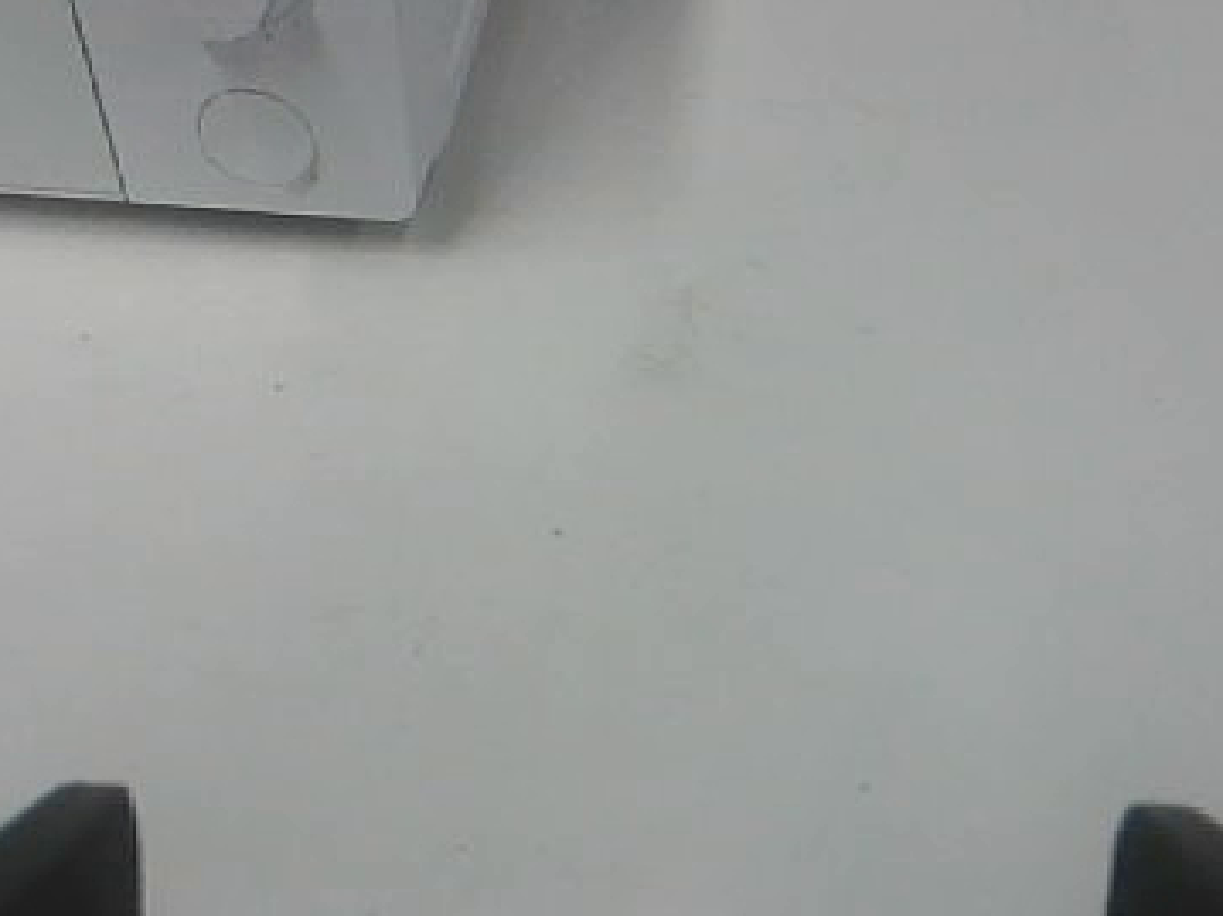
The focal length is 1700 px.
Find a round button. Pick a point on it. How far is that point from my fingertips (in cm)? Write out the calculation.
Where the fingertips would meet: at (638, 912), depth ≈ 12.0 cm
Round button: at (253, 134), depth ≈ 51.1 cm
Forward = object depth - fingertip depth = 51.1 - 12.0 = 39.1 cm
Right of the fingertips ≈ -11.5 cm
Down from the fingertips ≈ -13.2 cm
Distance = √(forward² + right² + down²) = √(39.1² + (-11.5)² + (-13.2)²) = 42.8 cm
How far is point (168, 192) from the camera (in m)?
0.530
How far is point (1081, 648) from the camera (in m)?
0.434
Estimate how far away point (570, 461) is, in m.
0.479
